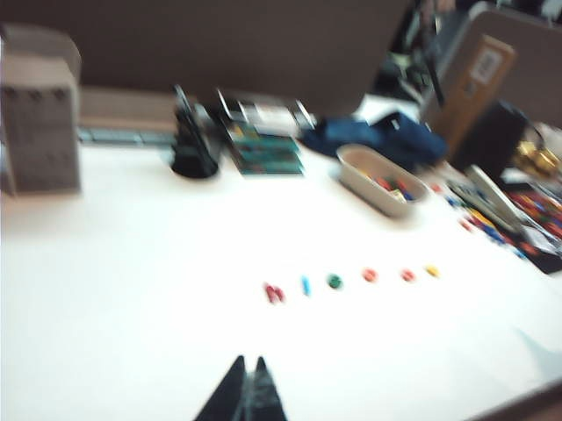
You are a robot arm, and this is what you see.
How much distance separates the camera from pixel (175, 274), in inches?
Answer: ~19.1 in
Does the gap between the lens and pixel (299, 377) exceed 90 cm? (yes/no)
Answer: no
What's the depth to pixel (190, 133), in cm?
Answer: ~62.3 cm
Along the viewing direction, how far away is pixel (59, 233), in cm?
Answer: ~48.7 cm
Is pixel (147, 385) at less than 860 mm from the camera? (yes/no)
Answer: yes
